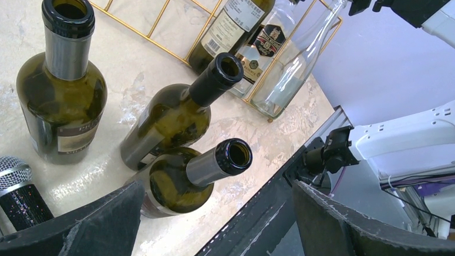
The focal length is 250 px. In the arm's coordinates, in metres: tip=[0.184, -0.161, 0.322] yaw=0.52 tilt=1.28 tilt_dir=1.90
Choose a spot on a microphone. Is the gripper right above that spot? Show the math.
Microphone: pixel (10, 185)
Going straight down, the gripper lands at: (119, 221)
Error right in the picture: about -0.137 m
Error up in the picture: about 0.033 m
Picture right, in the arm's axes = (cos(yaw), sin(yaw)) = (cos(0.52), sin(0.52)) = (0.868, 0.497)
Picture up, in the arm's axes = (-sin(yaw), cos(yaw)) = (-0.497, 0.868)
Move = error right * picture right + error up * picture up = -0.137 * (0.868, 0.497) + 0.033 * (-0.497, 0.868) = (-0.135, -0.039) m
Goal = tip + move = (0.184, -0.161) + (-0.135, -0.039) = (0.049, -0.200) m
Length of the move = sqrt((-0.135)^2 + (-0.039)^2) = 0.141 m
Lined up (within 0.02 m)? 0.141 >= 0.02, so no
